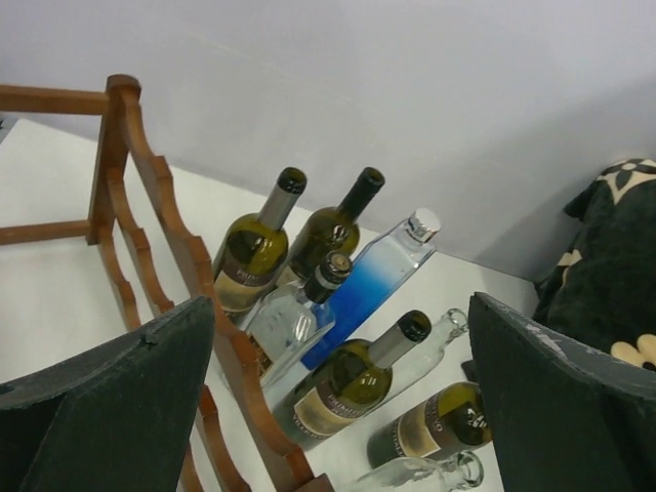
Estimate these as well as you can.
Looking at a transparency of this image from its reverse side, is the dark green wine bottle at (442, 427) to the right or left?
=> left
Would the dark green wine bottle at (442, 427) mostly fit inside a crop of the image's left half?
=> no
